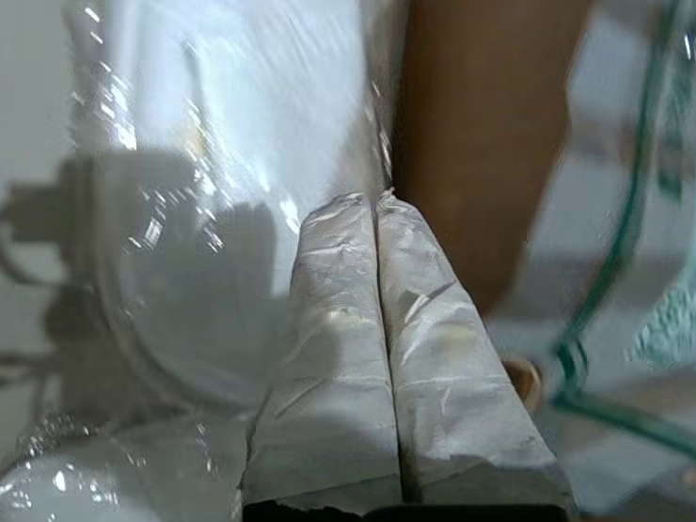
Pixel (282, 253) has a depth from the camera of 23.4 centimetres.
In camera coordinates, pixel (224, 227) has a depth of 22.5 centimetres.
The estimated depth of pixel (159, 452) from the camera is 45.2 centimetres.
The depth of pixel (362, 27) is 25.5 centimetres.
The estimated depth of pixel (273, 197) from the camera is 23.1 centimetres.
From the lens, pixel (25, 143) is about 24.1 centimetres away.
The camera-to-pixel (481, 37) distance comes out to 25.7 centimetres.
